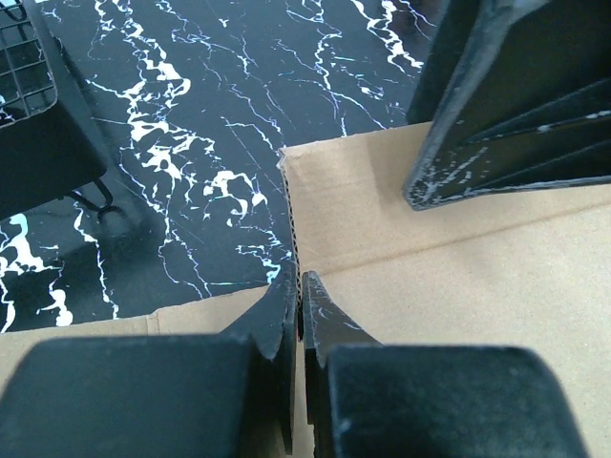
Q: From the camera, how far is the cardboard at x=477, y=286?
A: The camera is 18.2 cm from the cardboard at x=477, y=286.
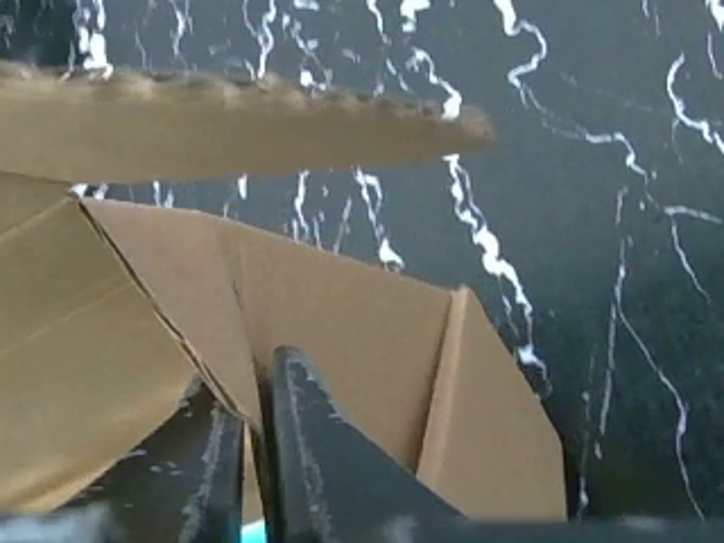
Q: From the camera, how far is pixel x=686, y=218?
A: The camera is 28.8 cm from pixel x=686, y=218.
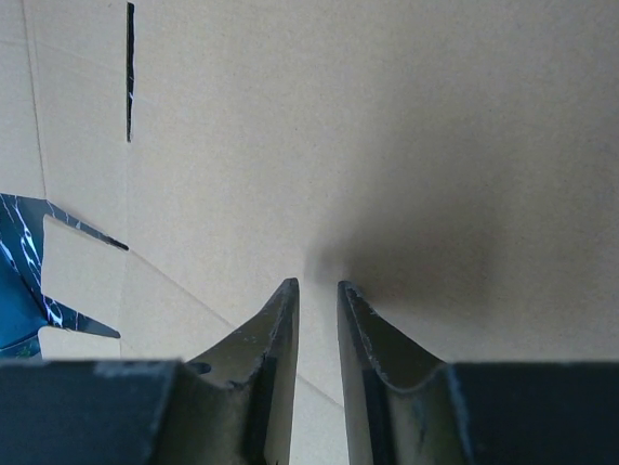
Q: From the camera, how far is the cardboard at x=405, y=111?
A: The camera is 11.9 cm from the cardboard at x=405, y=111.
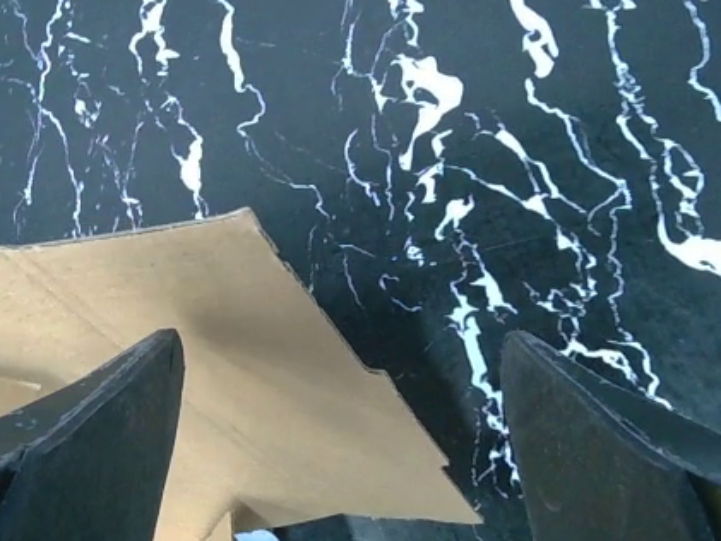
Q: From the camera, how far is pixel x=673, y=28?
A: The camera is 29.1 cm from pixel x=673, y=28.
